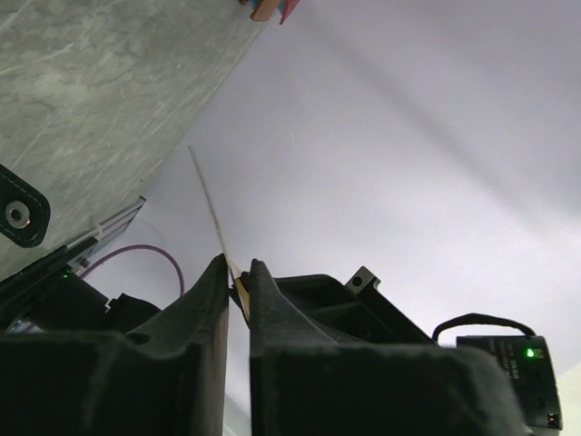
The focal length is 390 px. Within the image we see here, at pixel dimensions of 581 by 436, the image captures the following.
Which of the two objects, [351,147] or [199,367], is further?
[351,147]

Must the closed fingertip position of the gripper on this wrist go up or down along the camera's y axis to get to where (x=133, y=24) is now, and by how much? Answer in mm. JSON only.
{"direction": "up", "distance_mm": 120}

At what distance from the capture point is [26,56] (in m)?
0.140

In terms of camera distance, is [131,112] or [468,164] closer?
[131,112]

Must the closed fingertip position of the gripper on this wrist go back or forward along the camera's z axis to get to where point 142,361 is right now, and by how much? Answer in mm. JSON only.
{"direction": "back", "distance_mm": 109}

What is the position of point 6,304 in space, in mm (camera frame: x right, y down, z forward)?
(-234, 72, 303)

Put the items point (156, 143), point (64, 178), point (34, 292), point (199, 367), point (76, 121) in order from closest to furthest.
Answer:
1. point (199, 367)
2. point (76, 121)
3. point (64, 178)
4. point (34, 292)
5. point (156, 143)

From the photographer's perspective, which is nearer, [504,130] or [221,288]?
[221,288]

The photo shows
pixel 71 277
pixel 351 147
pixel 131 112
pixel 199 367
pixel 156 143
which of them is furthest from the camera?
pixel 351 147

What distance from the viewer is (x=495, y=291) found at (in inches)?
28.74

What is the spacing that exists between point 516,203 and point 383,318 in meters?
0.569

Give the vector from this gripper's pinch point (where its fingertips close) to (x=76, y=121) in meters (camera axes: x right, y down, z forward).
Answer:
(-0.105, -0.074, 0.068)

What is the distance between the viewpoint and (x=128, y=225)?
66.5 cm

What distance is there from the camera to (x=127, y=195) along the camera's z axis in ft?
1.647

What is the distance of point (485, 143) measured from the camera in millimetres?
669

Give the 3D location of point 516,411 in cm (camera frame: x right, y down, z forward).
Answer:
(1.8, 1.6, 3.3)

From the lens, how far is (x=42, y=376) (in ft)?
0.099

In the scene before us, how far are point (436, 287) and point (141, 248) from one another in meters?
0.530

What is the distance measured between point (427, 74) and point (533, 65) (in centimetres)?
16.6

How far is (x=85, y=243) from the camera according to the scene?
0.444 meters

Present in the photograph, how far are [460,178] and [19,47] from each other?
66.6 cm

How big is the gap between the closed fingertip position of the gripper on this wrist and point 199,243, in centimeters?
55.2

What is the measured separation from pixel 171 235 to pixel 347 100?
374mm

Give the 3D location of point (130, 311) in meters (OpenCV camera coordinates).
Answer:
(-0.165, 0.096, 0.391)

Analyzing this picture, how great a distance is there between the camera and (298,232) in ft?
2.247

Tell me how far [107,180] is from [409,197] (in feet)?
1.618

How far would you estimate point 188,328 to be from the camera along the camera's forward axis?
3.15 inches
